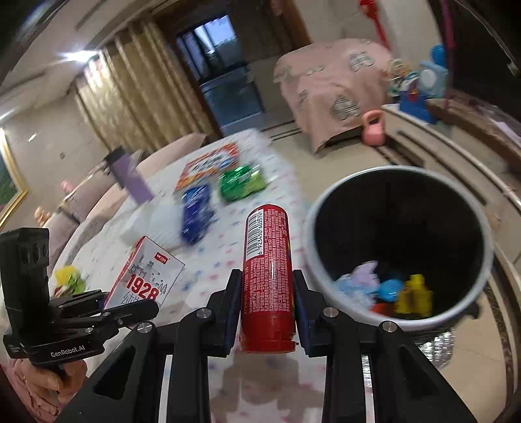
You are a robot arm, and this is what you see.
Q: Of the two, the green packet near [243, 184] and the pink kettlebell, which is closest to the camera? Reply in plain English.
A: The green packet sits closer.
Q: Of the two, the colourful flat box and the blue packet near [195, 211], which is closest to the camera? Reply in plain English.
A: The blue packet sits closer.
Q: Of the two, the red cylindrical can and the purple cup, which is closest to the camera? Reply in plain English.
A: The red cylindrical can sits closer.
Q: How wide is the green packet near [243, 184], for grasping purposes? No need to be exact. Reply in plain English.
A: 0.08 meters
